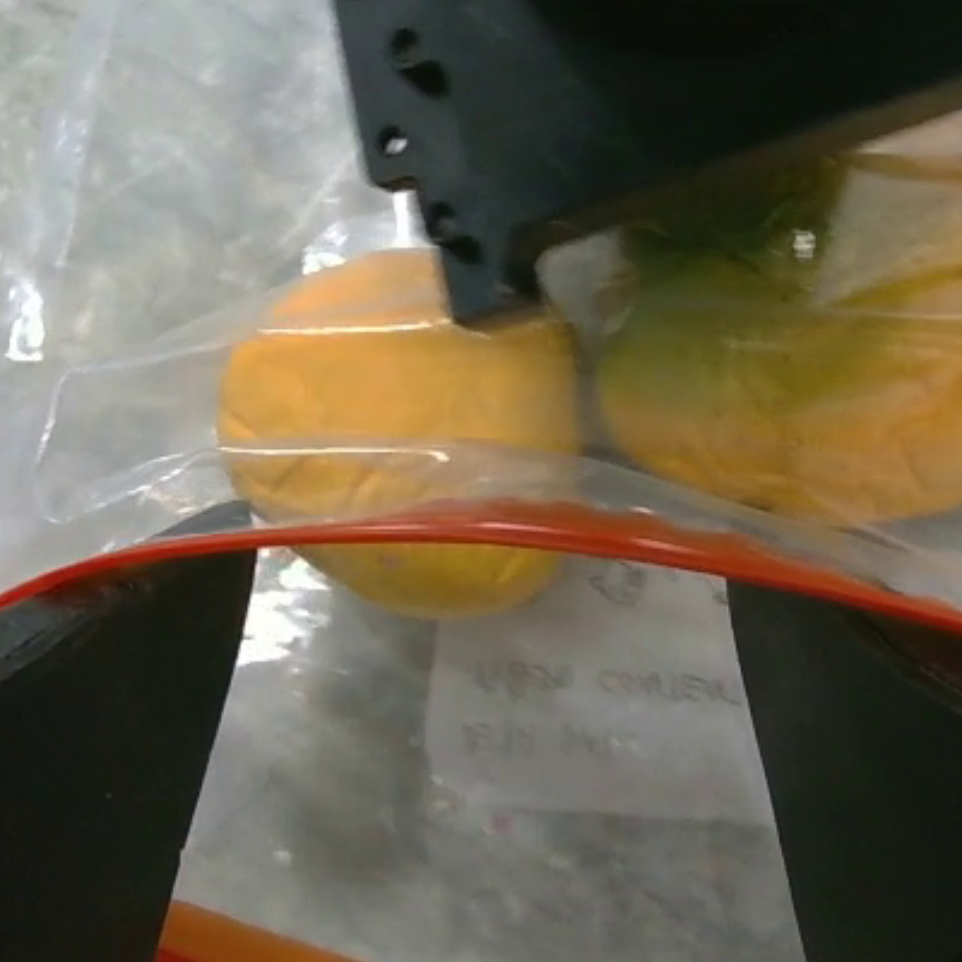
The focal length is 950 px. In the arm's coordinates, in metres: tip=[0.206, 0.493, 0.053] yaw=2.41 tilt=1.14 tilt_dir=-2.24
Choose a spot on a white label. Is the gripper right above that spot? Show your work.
White label: pixel (588, 701)
Where the gripper would land: (484, 531)
Offset right in the image ≈ 0.013 m
Offset up in the image ≈ -0.027 m
Image right, in the arm's axes = (cos(yaw), sin(yaw)) = (cos(2.41), sin(2.41)) = (-0.744, 0.668)
Image up, in the arm's axes = (-sin(yaw), cos(yaw)) = (-0.668, -0.744)
Move = offset right * image right + offset up * image up = 0.013 * (-0.744, 0.668) + (-0.027) * (-0.668, -0.744) = (0.008, 0.029) m
New position = tip + move = (0.206, 0.493) + (0.008, 0.029) = (0.214, 0.522) m
Distance to move = sqrt(0.008^2 + 0.029^2) = 0.030 m
Lined up (within 0.02 m)? 0.030 >= 0.02, so no
